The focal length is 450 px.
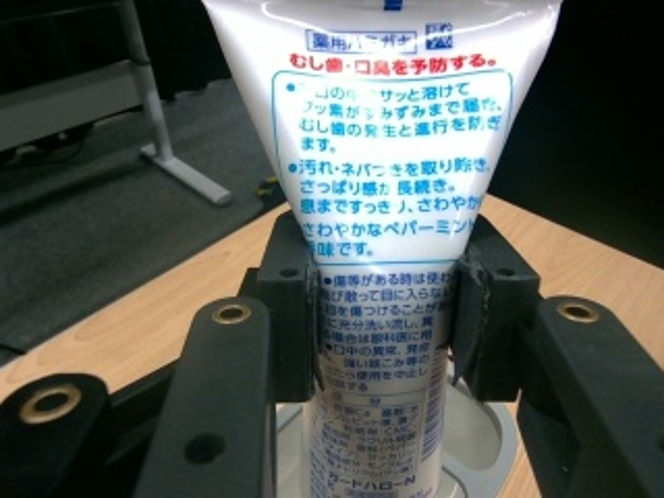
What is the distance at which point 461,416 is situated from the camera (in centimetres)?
18.5

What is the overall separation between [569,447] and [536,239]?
0.40 m

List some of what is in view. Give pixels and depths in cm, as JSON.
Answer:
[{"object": "toothpaste tube", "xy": [393, 208], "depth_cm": 8.7}]

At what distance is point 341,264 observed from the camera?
0.295 feet

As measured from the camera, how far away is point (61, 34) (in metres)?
1.41

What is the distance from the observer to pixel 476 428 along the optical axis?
0.18 meters

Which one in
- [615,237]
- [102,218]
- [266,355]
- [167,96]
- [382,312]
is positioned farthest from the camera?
[167,96]

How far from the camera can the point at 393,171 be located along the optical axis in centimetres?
8.5

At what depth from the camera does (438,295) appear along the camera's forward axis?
0.302ft

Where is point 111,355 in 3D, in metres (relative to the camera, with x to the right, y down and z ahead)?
(-0.159, 0.077, 0.328)

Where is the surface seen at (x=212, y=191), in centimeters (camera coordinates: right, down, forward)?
(-40.7, -19.5, 155.5)

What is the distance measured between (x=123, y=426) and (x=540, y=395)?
66mm

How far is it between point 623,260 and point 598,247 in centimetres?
2.3

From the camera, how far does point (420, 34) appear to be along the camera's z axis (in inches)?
3.15

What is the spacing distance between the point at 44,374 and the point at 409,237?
326mm

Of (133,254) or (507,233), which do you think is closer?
(507,233)

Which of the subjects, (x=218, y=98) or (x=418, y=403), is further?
(x=218, y=98)

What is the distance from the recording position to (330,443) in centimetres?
10.5
